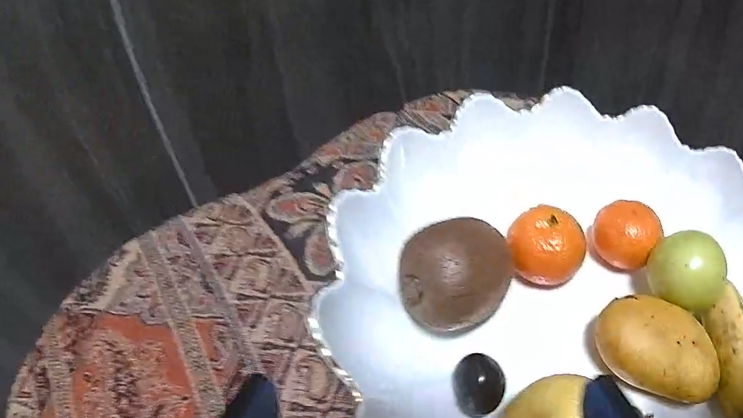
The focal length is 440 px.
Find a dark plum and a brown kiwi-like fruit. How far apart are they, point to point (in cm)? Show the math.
Dark plum: at (477, 384), depth ≈ 20.1 cm
Brown kiwi-like fruit: at (454, 273), depth ≈ 20.4 cm
Offset in the image plane ≈ 5.3 cm
Depth offset = 20.4 - 20.1 = 0.3 cm
Total distance = √(offset in the image plane² + depth offset²) = √(5.3² + 0.3²) = 5.3 cm
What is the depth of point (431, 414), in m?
0.198
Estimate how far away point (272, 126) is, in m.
0.362
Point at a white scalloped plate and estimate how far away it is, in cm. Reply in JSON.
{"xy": [571, 147], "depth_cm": 28.3}
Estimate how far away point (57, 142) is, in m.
0.237
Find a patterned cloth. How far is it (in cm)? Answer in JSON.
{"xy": [147, 318], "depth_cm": 24.7}
